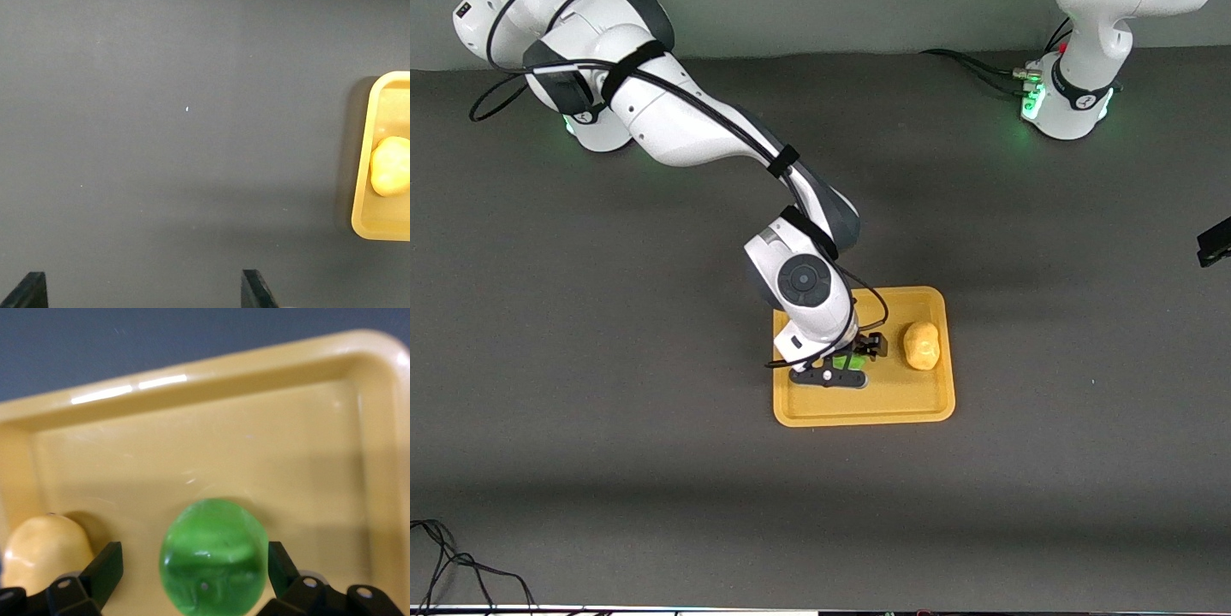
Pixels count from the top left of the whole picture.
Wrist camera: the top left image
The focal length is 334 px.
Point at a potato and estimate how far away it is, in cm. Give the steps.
Pixel: (395, 167)
Edge pixels: (392, 195), (397, 137)
Apparent size = sqrt((397 - 392)^2 + (195 - 137)^2) = 58 px
Physical size ≈ 8.7 cm
Depth = focal length * physical size / apparent size = 334 * 8.7 / 58 = 50.1 cm
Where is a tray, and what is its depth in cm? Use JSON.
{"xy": [367, 215], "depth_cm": 55.3}
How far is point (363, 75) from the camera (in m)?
0.512
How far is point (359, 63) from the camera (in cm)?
50.9
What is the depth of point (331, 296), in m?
0.589
